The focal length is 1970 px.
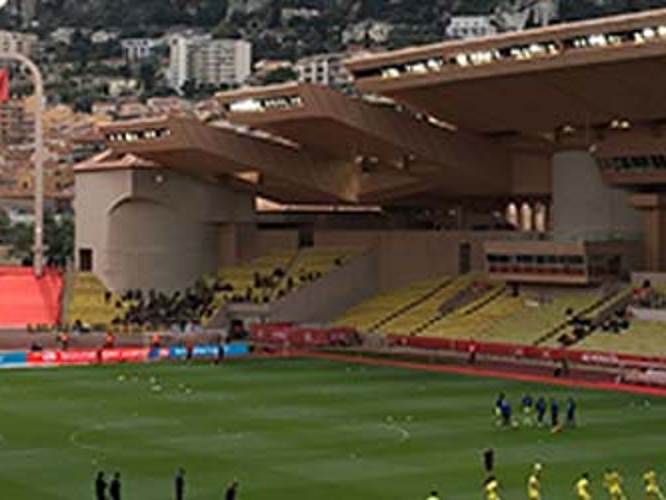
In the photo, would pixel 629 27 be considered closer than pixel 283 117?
Yes

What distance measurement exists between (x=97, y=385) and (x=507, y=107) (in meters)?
20.5

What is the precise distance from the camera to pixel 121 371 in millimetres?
71772

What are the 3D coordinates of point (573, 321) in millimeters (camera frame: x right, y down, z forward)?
(9504, 2811, 77931)

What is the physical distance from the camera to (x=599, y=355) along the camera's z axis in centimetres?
6931

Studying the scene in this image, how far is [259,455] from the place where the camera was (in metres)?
45.6

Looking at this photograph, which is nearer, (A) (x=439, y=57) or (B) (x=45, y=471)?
(B) (x=45, y=471)

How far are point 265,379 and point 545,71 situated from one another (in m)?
14.5

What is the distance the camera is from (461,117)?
261 ft

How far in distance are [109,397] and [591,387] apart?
1577cm

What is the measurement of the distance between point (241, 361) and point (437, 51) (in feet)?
46.7

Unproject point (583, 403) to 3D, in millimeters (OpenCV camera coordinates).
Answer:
(7443, 4555, 58579)

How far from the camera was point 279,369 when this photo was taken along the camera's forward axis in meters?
72.4

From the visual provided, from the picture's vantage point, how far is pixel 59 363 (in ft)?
250

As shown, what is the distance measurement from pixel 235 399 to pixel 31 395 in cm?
654

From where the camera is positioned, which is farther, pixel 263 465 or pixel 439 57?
pixel 439 57

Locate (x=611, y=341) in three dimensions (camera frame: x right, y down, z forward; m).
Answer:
(10.39, 3.40, 73.53)

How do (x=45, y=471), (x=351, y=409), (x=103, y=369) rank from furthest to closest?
1. (x=103, y=369)
2. (x=351, y=409)
3. (x=45, y=471)

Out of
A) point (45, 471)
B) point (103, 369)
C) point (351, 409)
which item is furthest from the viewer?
point (103, 369)

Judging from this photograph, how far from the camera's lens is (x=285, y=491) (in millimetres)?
39642

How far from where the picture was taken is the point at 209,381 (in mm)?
66786

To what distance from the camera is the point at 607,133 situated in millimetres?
79570

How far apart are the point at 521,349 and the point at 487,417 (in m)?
19.8
